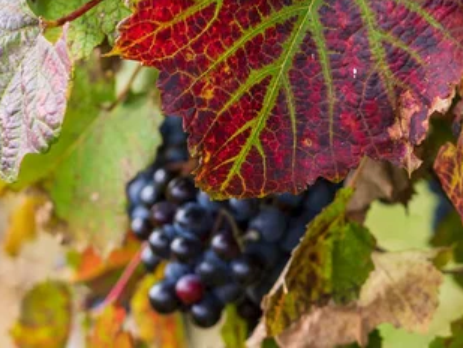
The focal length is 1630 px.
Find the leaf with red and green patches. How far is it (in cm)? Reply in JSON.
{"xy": [307, 17], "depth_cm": 56.8}
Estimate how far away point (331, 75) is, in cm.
56.4
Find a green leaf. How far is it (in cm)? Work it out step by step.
Location: (96, 156)
Edges: (78, 242), (113, 78)
Apparent size = √((113 - 78)² + (242 - 78)²) = 168 px
Actual size ≈ 7.9 cm
Depth = focal length × actual size / apparent size = 1630 × 7.9 / 168 = 76.6 cm
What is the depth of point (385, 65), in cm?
56.2
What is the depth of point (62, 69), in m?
0.584
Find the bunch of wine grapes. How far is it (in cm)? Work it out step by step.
Location: (213, 237)
Edges: (128, 200), (283, 266)
Apparent size = √((283 - 128)² + (266 - 200)²) = 168 px
Actual size ≈ 7.6 cm
Depth = focal length × actual size / apparent size = 1630 × 7.6 / 168 = 73.7 cm
